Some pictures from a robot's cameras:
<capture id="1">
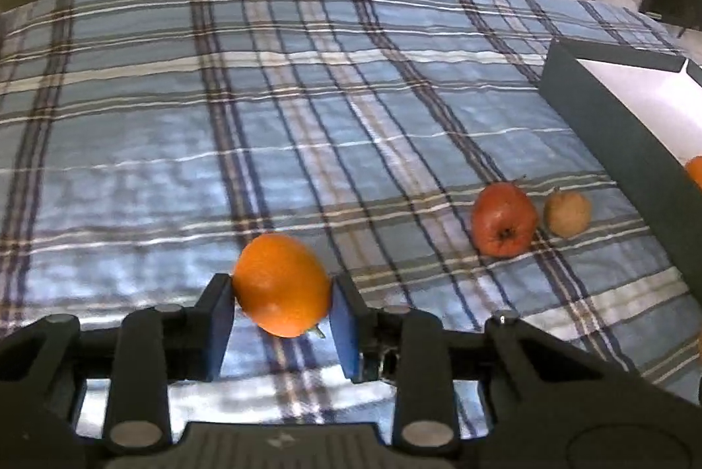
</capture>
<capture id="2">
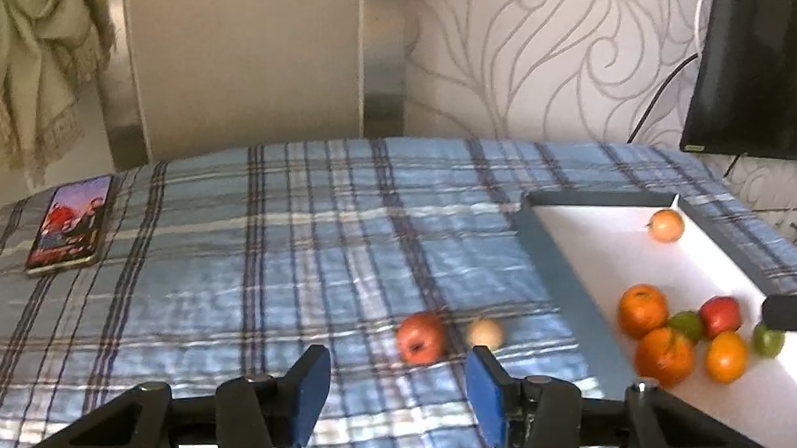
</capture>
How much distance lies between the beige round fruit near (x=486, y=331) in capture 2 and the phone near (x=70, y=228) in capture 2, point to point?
15.1 in
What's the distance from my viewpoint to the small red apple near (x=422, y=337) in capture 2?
10.9 in
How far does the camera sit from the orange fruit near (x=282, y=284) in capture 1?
5.6 in
